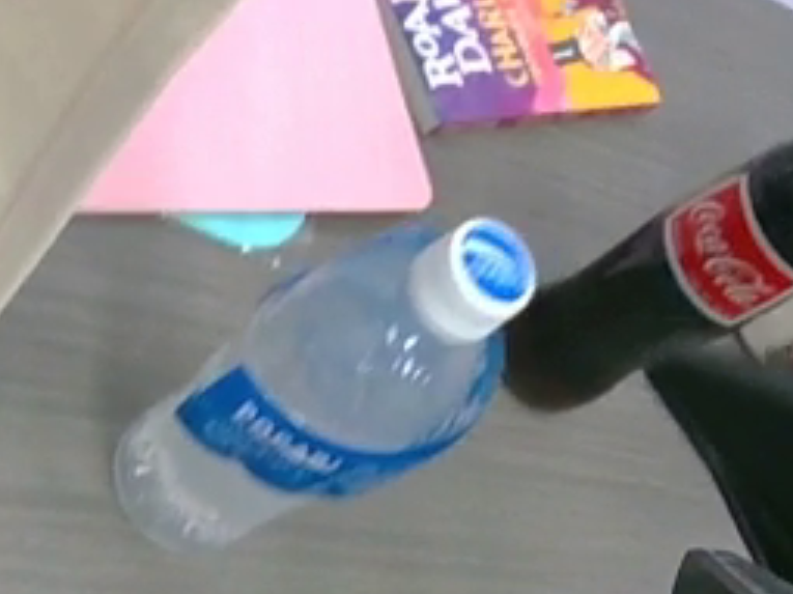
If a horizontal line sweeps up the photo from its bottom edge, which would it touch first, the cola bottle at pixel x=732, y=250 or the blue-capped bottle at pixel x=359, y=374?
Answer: the blue-capped bottle
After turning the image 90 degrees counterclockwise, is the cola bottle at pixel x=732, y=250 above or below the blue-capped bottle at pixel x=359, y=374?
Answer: above
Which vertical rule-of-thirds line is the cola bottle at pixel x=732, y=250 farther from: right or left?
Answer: left
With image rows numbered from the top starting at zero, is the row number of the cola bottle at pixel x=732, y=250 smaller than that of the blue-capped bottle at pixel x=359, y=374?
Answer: yes
